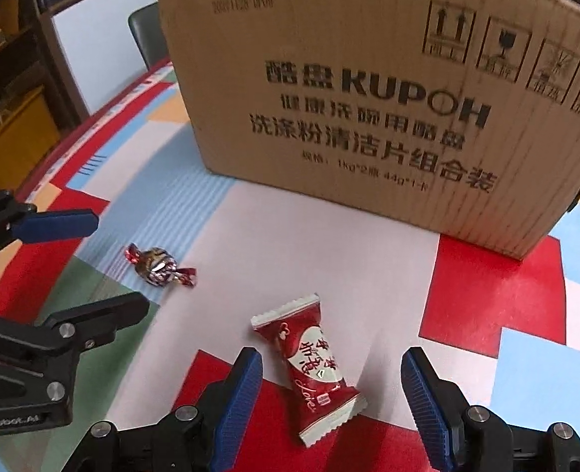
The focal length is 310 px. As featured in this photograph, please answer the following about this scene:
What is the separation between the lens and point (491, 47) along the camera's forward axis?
8.0cm

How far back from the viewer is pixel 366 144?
0.147 m

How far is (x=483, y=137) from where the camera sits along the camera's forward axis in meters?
0.111

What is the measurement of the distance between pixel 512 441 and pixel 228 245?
6.85 inches

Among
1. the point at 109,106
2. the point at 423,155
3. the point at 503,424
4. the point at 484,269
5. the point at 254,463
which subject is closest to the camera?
the point at 503,424

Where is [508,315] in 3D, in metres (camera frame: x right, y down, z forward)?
(0.122, 0.042, 0.138)

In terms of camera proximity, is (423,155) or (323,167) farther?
(323,167)

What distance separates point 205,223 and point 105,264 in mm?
81

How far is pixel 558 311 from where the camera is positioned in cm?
13.2

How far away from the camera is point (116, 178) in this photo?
0.831 ft

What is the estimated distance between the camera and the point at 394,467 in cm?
10.4

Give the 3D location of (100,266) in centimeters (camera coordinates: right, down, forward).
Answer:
(-13.9, 1.8, 19.4)

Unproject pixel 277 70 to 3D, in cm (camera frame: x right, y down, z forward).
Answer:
(-0.8, -8.0, 13.4)

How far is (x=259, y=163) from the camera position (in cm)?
19.6

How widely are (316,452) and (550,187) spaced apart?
167mm

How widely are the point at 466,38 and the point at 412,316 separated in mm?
133

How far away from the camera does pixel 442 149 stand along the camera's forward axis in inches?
5.02

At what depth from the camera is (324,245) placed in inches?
7.08

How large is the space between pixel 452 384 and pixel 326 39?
0.139 m

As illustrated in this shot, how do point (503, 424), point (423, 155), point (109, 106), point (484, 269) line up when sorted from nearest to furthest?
point (503, 424)
point (423, 155)
point (484, 269)
point (109, 106)

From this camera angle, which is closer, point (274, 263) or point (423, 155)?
point (423, 155)

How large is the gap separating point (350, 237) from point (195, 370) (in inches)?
4.56
